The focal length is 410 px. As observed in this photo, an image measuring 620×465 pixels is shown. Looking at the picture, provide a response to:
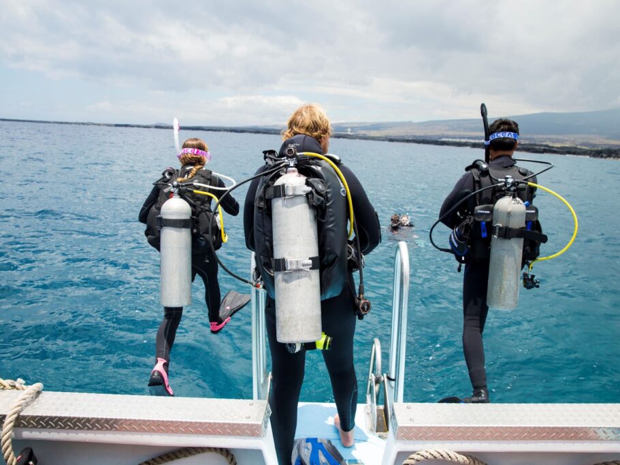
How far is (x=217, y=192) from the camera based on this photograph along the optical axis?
4074 millimetres

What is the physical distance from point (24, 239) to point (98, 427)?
32.6ft

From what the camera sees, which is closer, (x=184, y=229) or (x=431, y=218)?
(x=184, y=229)

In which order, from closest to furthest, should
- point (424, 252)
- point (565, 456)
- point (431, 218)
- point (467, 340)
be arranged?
point (565, 456) < point (467, 340) < point (424, 252) < point (431, 218)

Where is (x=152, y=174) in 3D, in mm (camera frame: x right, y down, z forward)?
(-9243, -3407, 24043)

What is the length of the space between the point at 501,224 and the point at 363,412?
5.84 feet

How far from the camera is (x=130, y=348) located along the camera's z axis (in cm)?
509

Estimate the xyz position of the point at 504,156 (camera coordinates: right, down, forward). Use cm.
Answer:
(152, -59, 314)

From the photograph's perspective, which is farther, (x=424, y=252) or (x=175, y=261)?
(x=424, y=252)

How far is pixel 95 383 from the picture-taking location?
4.39 meters

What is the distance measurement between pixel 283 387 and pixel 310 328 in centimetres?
57

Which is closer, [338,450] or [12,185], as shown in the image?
[338,450]

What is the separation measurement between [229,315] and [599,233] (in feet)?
49.9

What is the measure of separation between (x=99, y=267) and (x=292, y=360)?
7097 mm

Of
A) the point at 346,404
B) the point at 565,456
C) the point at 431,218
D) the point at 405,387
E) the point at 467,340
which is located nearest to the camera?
the point at 565,456

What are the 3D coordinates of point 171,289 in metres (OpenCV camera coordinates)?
(-1.18, 0.48, 3.46)

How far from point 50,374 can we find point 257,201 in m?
3.95

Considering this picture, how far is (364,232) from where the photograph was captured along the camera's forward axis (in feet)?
7.79

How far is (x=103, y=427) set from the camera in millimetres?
1659

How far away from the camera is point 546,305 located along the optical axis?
7214mm

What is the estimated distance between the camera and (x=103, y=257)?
346 inches

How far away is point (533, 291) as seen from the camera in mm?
7879

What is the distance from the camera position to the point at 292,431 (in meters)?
2.35
